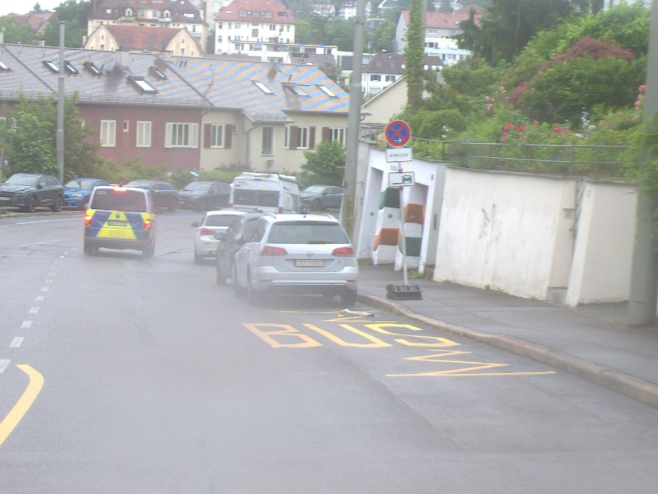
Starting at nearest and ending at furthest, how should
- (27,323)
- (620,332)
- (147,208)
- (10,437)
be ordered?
(10,437) → (620,332) → (27,323) → (147,208)

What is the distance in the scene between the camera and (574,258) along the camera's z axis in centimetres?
2667

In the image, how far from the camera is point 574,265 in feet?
87.5

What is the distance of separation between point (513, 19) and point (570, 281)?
118 ft

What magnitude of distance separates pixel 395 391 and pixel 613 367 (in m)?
2.07

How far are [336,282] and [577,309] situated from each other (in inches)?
166

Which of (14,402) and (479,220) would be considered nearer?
(14,402)

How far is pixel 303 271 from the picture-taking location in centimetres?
2703

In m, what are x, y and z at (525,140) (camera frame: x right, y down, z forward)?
(3.41, -1.83, 30.17)

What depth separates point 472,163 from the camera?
34.0 meters

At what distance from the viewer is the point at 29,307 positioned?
25994 millimetres

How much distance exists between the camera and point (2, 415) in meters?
13.2

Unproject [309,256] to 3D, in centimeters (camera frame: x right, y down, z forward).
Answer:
(-30, 15, 2705)

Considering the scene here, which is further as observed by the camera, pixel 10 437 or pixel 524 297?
pixel 524 297

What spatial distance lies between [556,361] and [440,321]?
6221 mm

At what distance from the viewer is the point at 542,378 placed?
1621 cm

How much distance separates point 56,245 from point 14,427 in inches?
1356

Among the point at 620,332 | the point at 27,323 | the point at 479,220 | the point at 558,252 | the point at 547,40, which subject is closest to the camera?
the point at 620,332

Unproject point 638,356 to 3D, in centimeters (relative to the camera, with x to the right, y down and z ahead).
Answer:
(301, 105, 1683)

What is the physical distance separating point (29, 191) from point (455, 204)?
3973 cm

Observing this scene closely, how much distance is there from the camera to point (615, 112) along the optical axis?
104ft

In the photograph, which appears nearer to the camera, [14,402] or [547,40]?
[14,402]

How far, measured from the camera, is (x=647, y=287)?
25.1 m
